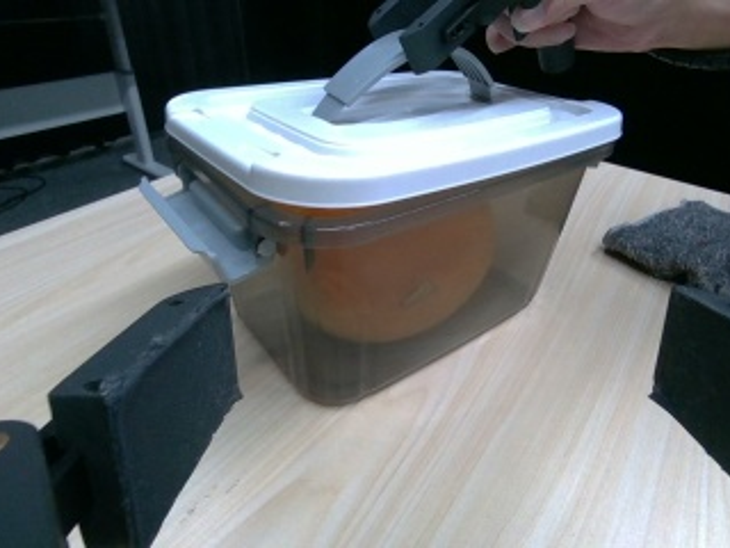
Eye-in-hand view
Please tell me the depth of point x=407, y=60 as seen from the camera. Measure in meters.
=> 0.243
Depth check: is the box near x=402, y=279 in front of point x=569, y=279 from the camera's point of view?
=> yes
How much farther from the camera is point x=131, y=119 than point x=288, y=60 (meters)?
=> 0.520
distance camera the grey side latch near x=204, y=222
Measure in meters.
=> 0.244
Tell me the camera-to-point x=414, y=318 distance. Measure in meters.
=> 0.270
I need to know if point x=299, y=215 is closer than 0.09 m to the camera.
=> no
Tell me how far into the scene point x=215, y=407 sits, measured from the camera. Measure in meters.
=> 0.083
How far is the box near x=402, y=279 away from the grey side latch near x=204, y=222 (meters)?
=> 0.100
